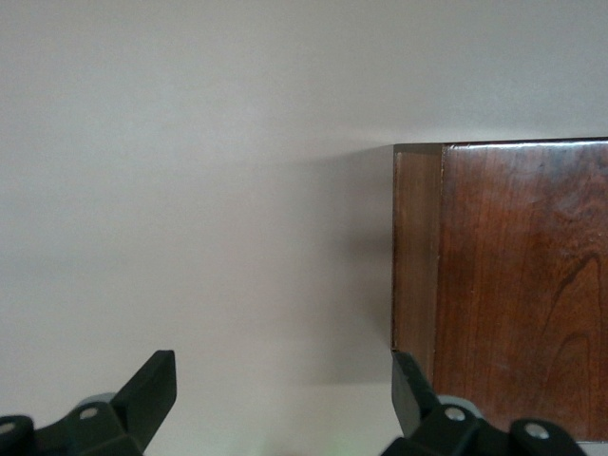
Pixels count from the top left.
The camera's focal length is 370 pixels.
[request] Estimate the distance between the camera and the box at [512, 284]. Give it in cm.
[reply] ~38.0 centimeters
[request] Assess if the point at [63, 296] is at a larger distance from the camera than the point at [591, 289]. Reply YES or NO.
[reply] YES
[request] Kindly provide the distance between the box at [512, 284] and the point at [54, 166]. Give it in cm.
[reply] ~65.6 centimeters
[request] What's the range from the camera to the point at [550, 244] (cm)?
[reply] ~37.1 centimeters
